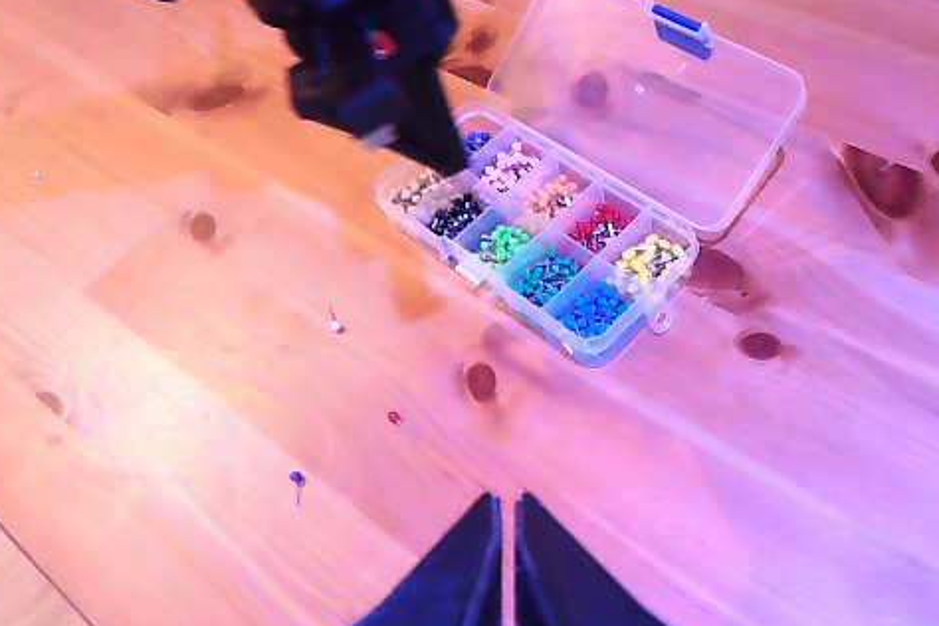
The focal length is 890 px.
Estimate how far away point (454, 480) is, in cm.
31.6
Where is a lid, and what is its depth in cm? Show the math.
Position in the image: (670, 105)
Opposite edges: (520, 29), (770, 165)
Apparent span = √((770 - 520)² + (165 - 29)²) = 285 px
Actual span ≈ 12.3 cm
Depth = focal length · actual span / apparent span = 890 · 12.3 / 285 = 38.4 cm
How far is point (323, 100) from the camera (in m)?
0.277
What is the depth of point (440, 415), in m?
0.331
